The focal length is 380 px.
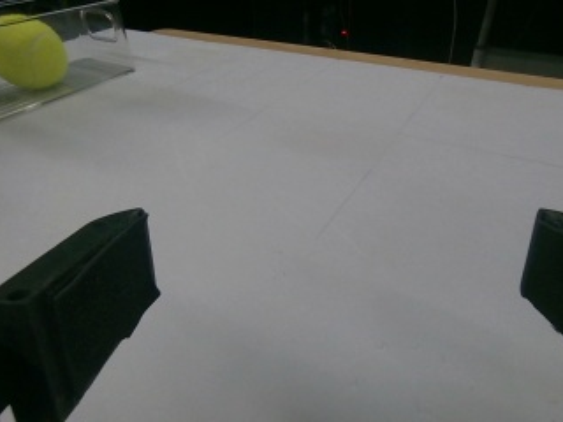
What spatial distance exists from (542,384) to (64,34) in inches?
17.29

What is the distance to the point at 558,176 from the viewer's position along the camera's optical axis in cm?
23.2

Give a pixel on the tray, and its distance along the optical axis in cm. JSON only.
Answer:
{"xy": [29, 90], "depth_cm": 36.9}

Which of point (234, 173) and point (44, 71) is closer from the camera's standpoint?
point (234, 173)

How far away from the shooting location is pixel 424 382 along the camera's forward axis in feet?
0.446

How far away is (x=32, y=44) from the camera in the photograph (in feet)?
1.131

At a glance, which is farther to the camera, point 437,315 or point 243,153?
point 243,153

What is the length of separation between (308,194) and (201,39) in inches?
16.61

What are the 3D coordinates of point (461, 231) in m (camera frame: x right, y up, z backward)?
(0.096, -0.011, -0.198)

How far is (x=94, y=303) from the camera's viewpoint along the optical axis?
68 mm

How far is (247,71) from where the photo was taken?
42.1cm

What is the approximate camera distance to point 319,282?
17.7cm

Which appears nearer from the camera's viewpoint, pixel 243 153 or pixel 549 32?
pixel 243 153

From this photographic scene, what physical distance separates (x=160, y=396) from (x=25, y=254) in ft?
0.394

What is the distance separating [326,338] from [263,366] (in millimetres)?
27

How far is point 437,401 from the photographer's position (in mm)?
130

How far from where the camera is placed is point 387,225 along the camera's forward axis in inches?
8.08

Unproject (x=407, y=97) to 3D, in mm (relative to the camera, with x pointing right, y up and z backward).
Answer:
(115, 104, -342)
